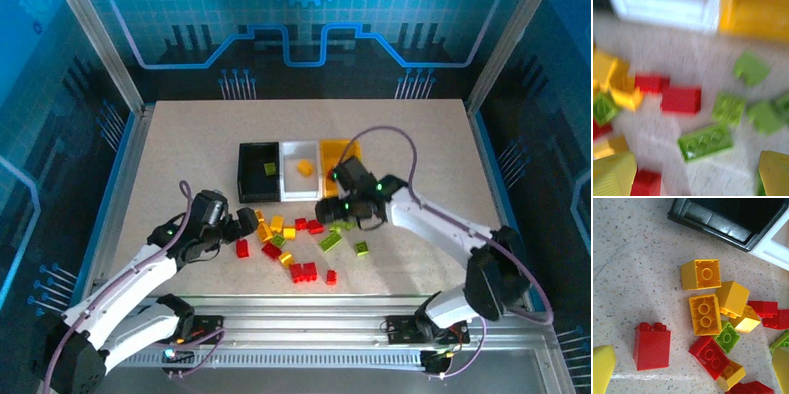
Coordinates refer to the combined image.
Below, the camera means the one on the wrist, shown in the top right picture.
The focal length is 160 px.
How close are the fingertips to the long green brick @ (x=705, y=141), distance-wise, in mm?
roughly 102 mm
